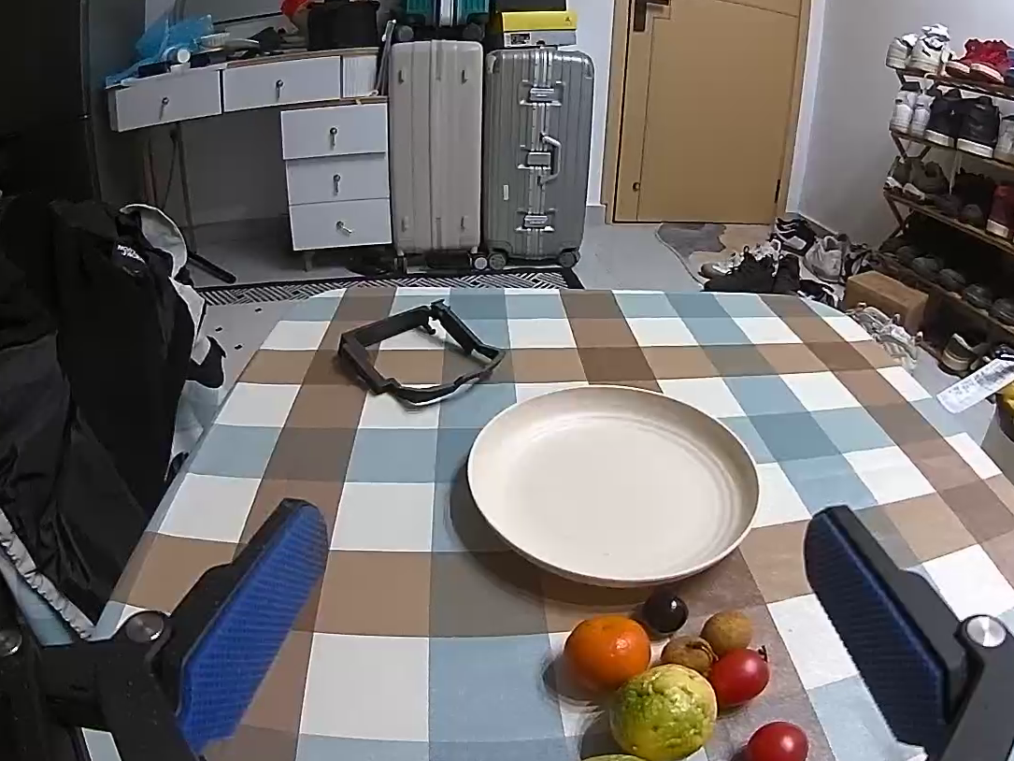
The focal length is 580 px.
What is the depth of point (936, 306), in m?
1.52
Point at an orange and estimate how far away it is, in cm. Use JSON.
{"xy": [606, 649], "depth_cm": 24.2}
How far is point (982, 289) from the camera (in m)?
1.35
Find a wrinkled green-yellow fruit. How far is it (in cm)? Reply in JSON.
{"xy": [664, 711], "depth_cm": 20.2}
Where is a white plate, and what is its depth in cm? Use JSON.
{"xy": [612, 484], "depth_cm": 39.3}
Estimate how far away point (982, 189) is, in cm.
134.4
